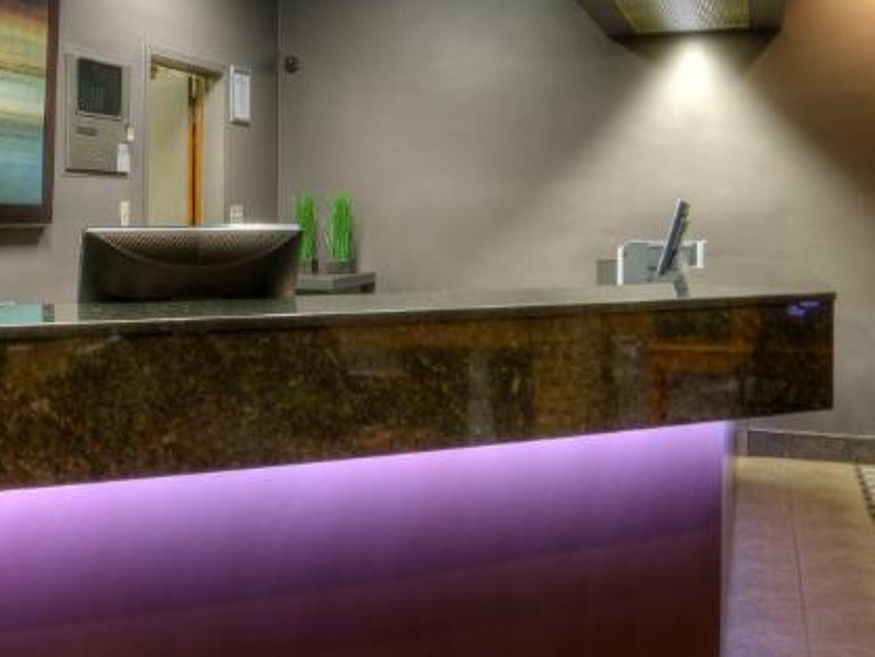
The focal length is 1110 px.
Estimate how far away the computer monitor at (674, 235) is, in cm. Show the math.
Edge pixels: (686, 199), (661, 281)
True size ≈ 28.5 cm
Size in pixels = √((686 − 661)² + (281 − 199)²) = 86 px
Depth = focal length × true size / size in pixels = 1110 × 28.5 / 86 = 367.8 cm
